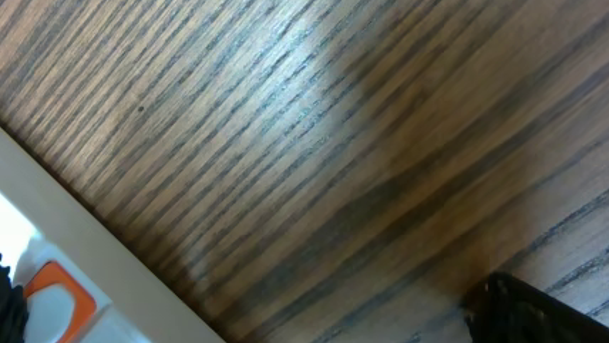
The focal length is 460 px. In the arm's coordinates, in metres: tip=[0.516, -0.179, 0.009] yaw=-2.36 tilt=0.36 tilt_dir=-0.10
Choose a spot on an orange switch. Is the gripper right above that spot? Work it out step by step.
Orange switch: at (51, 276)
Going straight down, the gripper lands at: (274, 257)
Error right in the picture ≈ -0.048 m
Error up in the picture ≈ -0.003 m
Picture right, in the arm's axes = (cos(yaw), sin(yaw)) = (cos(-2.36), sin(-2.36)) = (-0.710, -0.704)
Picture up, in the arm's axes = (-sin(yaw), cos(yaw)) = (0.704, -0.710)
Move = error right * picture right + error up * picture up = -0.048 * (-0.710, -0.704) + (-0.003) * (0.704, -0.710) = (0.032, 0.036) m
Goal = tip + move = (0.516, -0.179) + (0.032, 0.036) = (0.548, -0.143) m
Length of the move = sqrt(0.032^2 + 0.036^2) = 0.048 m
Lined up (within 0.02 m)? 0.048 >= 0.02, so no
